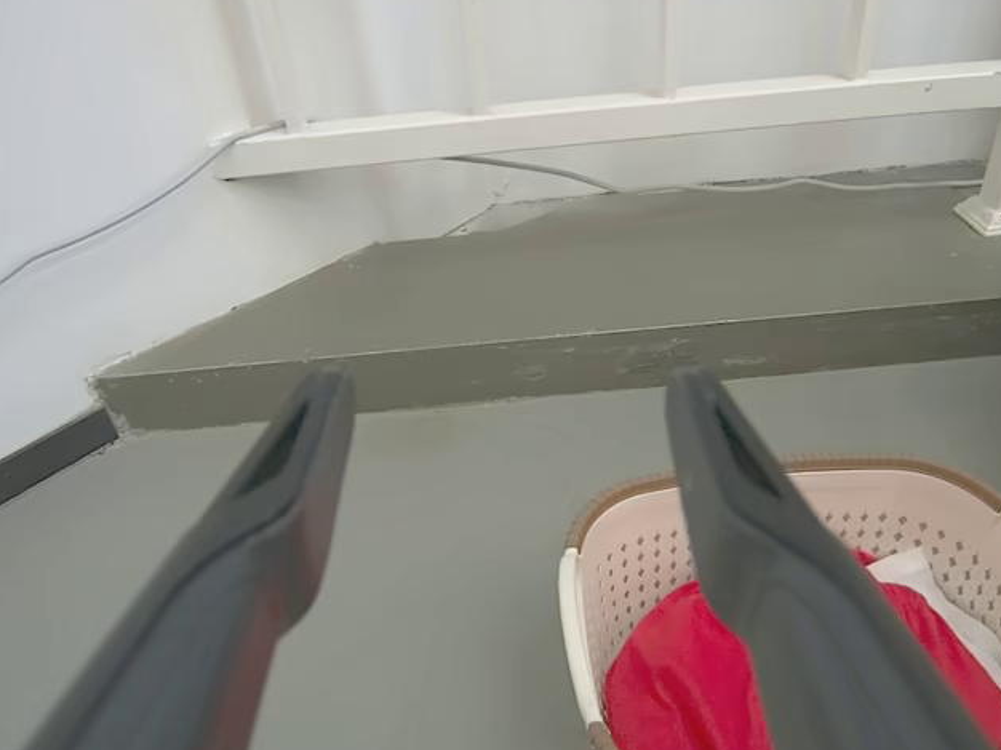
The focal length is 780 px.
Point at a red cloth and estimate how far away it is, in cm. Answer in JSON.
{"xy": [686, 722], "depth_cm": 47.9}
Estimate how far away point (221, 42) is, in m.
0.759
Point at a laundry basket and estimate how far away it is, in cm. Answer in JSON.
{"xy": [893, 506], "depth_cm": 53.5}
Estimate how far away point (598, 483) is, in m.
0.719
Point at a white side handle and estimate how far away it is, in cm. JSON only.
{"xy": [566, 573], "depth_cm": 46.0}
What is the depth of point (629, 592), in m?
0.542
